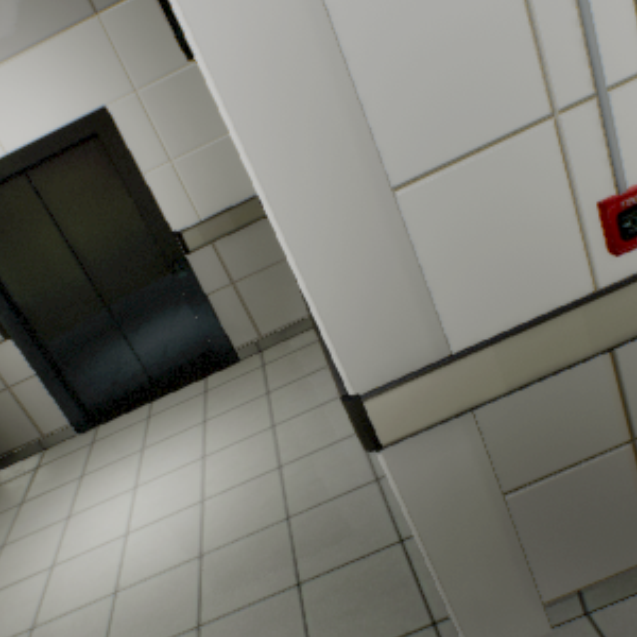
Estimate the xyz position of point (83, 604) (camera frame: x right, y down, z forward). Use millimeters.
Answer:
(-1252, 1529, 3434)

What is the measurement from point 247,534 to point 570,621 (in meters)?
1.70

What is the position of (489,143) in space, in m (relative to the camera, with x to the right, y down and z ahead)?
(0.41, -0.41, 1.71)

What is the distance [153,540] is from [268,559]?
2.89 feet

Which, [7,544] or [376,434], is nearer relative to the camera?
[376,434]

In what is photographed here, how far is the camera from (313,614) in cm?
274

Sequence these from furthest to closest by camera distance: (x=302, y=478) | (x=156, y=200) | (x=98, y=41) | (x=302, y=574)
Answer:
(x=156, y=200) > (x=98, y=41) > (x=302, y=478) > (x=302, y=574)

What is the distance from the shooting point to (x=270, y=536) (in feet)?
10.9

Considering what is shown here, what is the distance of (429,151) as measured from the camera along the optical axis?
1.69 metres

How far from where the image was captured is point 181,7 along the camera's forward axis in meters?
1.49

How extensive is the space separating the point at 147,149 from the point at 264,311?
1.47 m

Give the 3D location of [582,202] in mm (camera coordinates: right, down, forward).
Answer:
(668, -282, 1790)

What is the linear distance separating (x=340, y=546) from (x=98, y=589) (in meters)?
1.43

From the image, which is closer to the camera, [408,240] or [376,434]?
[408,240]

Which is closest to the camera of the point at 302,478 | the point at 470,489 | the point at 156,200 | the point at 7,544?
the point at 470,489

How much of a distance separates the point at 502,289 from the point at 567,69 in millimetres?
537

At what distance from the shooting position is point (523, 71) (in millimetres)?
1664

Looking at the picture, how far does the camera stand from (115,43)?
4709mm

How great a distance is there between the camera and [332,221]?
1686 mm

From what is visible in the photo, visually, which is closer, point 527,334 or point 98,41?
point 527,334

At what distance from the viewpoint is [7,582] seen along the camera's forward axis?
12.9 ft

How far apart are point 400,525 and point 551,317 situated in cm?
155

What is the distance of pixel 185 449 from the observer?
14.9ft
